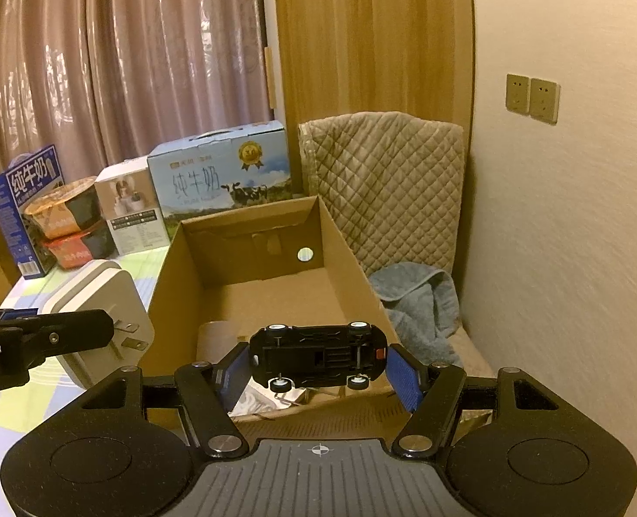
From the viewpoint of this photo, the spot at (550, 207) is 0.557 meters away.
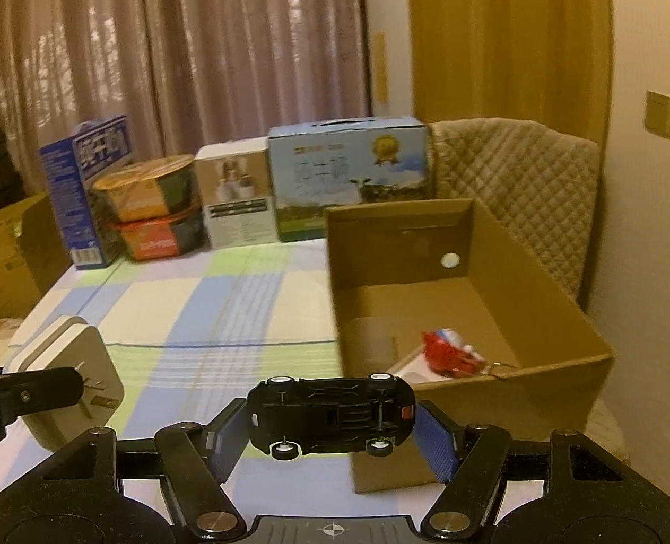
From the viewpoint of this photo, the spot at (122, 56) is 1.373 meters away.
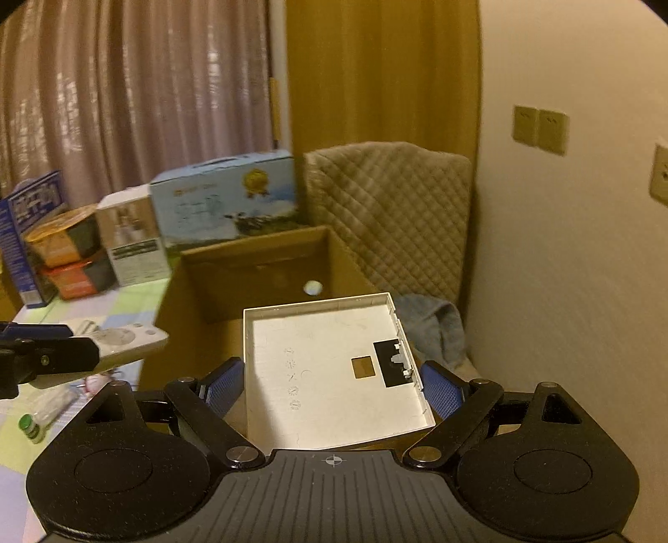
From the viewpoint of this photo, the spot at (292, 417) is 0.127 meters away.
